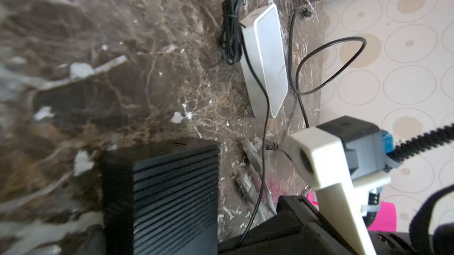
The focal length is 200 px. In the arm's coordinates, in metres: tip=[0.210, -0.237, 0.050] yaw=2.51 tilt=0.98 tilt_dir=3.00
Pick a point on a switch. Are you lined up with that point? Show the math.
Switch: pixel (163, 206)
Spot straight below the gripper: (177, 226)
Offset right in the image ≈ -0.010 m
Offset up in the image ≈ 0.014 m
Image right, in the arm's axes = (cos(yaw), sin(yaw)) = (cos(2.51), sin(2.51)) = (-0.807, 0.590)
Image up, in the arm's axes = (-sin(yaw), cos(yaw)) = (-0.590, -0.807)
Move = offset right * image right + offset up * image up = -0.010 * (-0.807, 0.590) + 0.014 * (-0.590, -0.807) = (0.000, -0.017) m
Goal = tip + move = (0.210, -0.237) + (0.000, -0.017) = (0.210, -0.254) m
Distance to move = sqrt(0.000^2 + (-0.017)^2) = 0.017 m
Lined up (within 0.02 m)? 0.017 < 0.02, so yes
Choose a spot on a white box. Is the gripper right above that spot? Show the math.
White box: pixel (268, 58)
Spot straight below the gripper: (177, 226)
Offset right in the image ≈ 0.138 m
Offset up in the image ≈ 0.105 m
Image right, in the arm's axes = (cos(yaw), sin(yaw)) = (cos(2.51), sin(2.51)) = (-0.807, 0.590)
Image up, in the arm's axes = (-sin(yaw), cos(yaw)) = (-0.590, -0.807)
Move = offset right * image right + offset up * image up = 0.138 * (-0.807, 0.590) + 0.105 * (-0.590, -0.807) = (-0.173, -0.003) m
Goal = tip + move = (0.210, -0.237) + (-0.173, -0.003) = (0.037, -0.240) m
Distance to move = sqrt((-0.173)^2 + (-0.003)^2) = 0.173 m
Lined up (within 0.02 m)? 0.173 >= 0.02, so no
